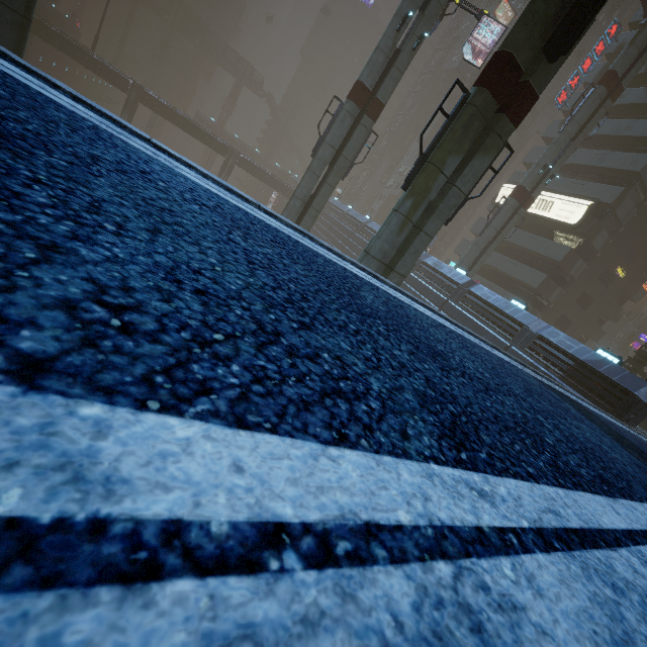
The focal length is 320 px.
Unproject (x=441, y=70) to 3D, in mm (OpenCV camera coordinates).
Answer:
(22469, -48314, 61719)

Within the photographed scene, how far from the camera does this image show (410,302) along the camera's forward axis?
4.62 metres

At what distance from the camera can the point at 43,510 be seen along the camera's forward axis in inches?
14.2

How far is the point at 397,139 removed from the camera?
6284 centimetres

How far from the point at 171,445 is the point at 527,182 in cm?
3188

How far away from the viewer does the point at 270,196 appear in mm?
74000

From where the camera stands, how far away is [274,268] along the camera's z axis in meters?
1.84

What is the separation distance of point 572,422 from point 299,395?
422 cm

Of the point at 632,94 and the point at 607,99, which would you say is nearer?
the point at 607,99

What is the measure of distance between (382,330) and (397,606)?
1.66 metres

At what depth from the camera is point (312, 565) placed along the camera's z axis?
487 millimetres

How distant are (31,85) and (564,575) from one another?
3813 millimetres

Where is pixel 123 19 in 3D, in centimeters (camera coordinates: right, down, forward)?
(-4930, -7501, 7988)

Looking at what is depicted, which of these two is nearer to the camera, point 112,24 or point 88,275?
point 88,275

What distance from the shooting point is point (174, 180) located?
7.59 ft

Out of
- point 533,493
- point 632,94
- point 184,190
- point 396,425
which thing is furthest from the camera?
point 632,94

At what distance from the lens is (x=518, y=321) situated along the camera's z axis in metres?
19.9

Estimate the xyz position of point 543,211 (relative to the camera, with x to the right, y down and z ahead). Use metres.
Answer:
(22.20, -11.28, 32.66)

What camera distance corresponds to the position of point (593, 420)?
5688 mm

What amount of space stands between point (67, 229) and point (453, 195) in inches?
504

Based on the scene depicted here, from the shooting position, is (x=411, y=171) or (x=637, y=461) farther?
(x=411, y=171)

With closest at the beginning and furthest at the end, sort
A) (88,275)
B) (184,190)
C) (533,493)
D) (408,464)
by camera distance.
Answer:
(88,275) → (408,464) → (533,493) → (184,190)

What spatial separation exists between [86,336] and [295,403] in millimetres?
468
